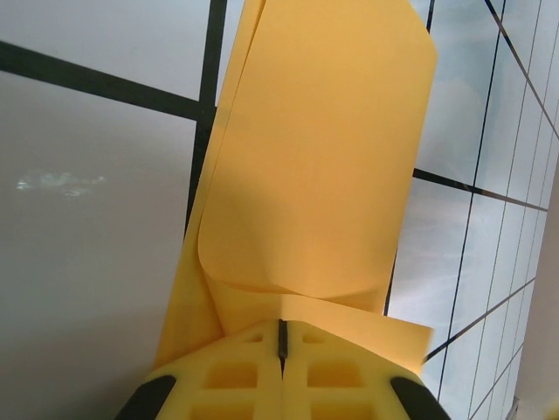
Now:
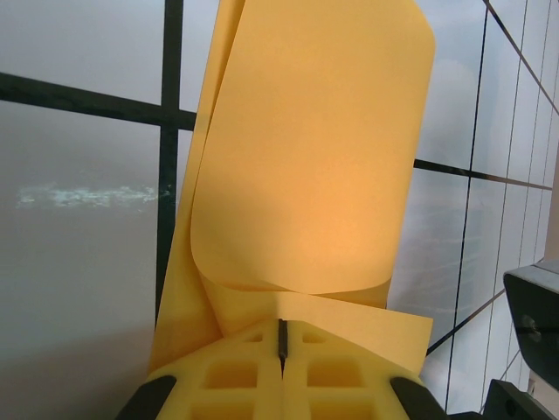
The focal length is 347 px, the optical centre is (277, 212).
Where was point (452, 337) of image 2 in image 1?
[445, 349]
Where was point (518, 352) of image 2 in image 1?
[505, 368]
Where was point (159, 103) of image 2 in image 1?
[197, 99]
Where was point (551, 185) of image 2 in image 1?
[547, 206]
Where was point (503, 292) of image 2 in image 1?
[495, 308]
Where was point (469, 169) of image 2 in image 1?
[472, 185]
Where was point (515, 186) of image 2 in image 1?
[514, 205]
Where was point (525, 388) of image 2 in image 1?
[509, 406]
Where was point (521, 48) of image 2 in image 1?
[527, 71]
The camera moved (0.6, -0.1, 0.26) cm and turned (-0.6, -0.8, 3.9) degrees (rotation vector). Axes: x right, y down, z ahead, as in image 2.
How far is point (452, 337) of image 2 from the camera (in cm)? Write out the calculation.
In image 1: (445, 349)
Lens distortion: small
Corrected for the turn = (445, 349) rotated by (0.6, 0.8, -3.9) degrees = (459, 334)
Parallax in x = 459 - 452 = 7 px, too small to triangulate
Depth by eye ≈ 21.8 cm
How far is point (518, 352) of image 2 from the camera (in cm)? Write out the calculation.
In image 1: (505, 368)
Lens distortion: small
Corrected for the turn = (505, 368) rotated by (0.6, 0.8, -3.9) degrees = (521, 349)
Parallax in x = 521 - 518 = 3 px, too small to triangulate
Depth by eye ≈ 41.3 cm
